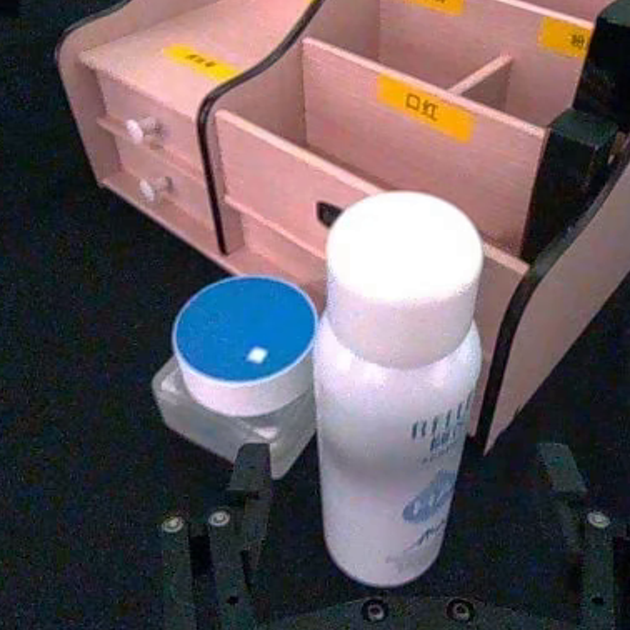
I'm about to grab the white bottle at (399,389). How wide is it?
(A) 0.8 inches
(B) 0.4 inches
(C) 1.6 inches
C
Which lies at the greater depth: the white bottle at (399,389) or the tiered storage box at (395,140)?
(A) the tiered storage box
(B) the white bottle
A
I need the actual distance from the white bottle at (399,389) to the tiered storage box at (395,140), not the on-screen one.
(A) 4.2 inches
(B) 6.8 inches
B
